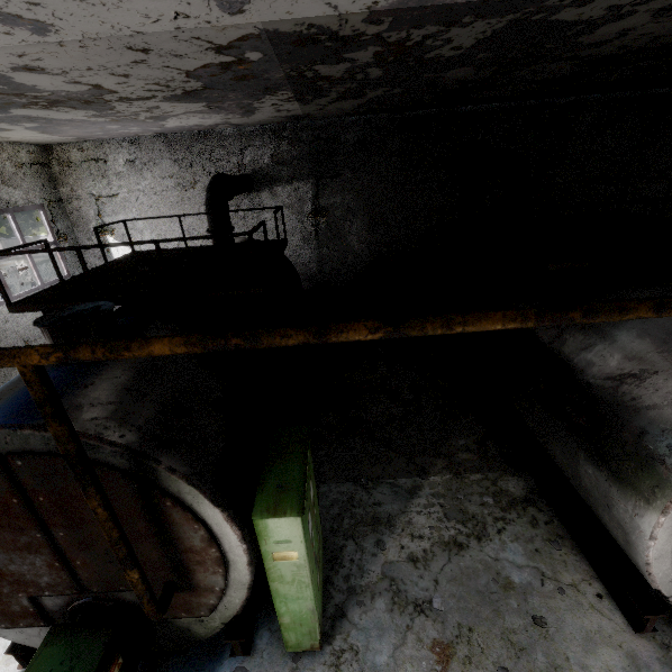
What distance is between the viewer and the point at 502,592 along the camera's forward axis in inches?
193

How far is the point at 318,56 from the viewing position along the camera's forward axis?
534cm

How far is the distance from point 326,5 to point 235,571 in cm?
591

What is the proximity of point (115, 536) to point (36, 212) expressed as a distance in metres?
24.9

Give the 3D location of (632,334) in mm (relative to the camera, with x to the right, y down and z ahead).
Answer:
(3647, -18, 4471)

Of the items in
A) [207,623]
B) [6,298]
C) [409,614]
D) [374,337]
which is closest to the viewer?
[374,337]

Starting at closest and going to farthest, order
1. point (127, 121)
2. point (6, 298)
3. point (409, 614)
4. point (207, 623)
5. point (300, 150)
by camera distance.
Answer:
point (207, 623), point (409, 614), point (6, 298), point (127, 121), point (300, 150)

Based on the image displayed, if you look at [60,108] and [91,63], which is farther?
[60,108]

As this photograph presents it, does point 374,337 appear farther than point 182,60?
No

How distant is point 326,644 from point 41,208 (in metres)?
14.8

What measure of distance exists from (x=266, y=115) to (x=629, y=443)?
11015 millimetres

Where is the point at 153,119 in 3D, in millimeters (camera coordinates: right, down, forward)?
(-4740, -5600, 9329)

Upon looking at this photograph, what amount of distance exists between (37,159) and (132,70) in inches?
393

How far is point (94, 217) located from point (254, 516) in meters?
14.1

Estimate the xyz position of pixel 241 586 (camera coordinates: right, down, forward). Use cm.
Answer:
(-103, 270, 385)

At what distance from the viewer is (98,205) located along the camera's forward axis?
1304 centimetres

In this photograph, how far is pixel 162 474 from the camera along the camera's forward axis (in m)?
3.16

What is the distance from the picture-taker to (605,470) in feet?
13.9

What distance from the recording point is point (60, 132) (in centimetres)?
996

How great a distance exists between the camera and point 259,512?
136 inches

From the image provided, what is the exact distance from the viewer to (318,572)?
14.9ft

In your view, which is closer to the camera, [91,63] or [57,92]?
[91,63]

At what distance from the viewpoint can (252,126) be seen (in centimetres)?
1213
